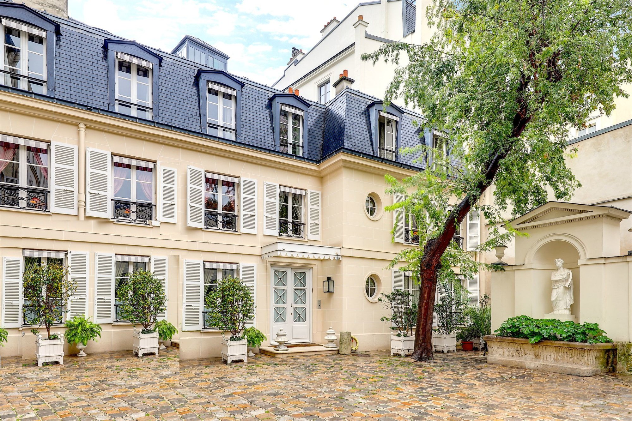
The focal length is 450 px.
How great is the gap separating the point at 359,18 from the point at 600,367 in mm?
14217

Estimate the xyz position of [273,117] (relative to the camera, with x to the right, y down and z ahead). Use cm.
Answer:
(-120, -263, 1272)

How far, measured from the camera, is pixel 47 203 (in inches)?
128

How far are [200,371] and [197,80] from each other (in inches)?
282

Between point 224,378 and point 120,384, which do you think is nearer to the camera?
point 120,384

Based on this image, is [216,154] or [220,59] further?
[220,59]

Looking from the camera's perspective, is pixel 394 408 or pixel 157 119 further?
pixel 157 119

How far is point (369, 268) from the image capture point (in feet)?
41.5

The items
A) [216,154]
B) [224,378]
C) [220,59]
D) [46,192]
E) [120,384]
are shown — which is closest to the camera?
[120,384]

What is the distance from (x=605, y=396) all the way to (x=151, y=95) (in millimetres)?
10576

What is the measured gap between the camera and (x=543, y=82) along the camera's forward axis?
862 cm

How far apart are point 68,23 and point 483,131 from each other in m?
8.96

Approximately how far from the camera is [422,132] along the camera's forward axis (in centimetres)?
1070

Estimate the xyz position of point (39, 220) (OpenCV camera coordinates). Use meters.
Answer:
(-1.44, 0.05, 2.34)

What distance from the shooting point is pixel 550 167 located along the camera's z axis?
9922mm

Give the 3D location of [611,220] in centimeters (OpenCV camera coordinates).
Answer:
(604, 21, 920)

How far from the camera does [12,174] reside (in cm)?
356

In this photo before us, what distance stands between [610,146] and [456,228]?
5.81 meters

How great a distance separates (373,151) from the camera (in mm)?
13367

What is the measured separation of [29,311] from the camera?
2.31 metres

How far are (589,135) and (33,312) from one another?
1425cm

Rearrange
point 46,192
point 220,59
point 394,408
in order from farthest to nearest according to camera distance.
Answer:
point 220,59
point 394,408
point 46,192

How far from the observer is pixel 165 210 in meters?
7.12
